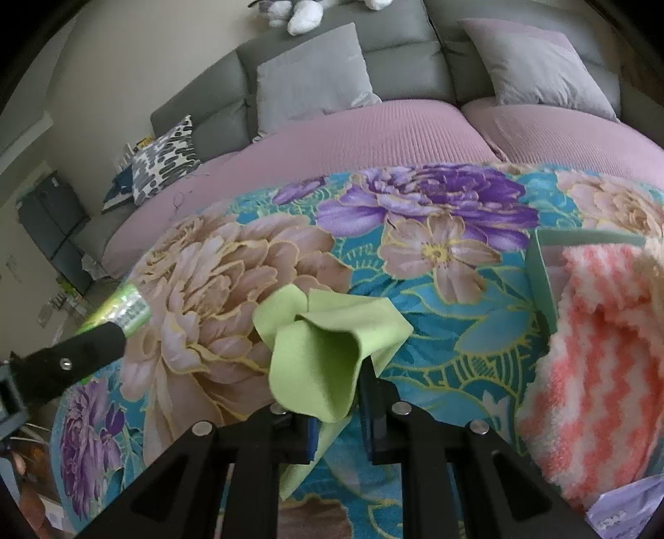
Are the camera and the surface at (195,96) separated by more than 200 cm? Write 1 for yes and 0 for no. 0
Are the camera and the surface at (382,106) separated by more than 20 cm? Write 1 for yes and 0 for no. 1
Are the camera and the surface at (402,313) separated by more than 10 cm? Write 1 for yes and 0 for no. 1
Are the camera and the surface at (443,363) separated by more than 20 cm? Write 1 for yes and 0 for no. 0
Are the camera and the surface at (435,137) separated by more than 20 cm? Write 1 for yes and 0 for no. 1
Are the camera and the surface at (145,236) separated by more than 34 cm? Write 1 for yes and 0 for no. 1
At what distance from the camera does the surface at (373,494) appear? 8.8 cm.
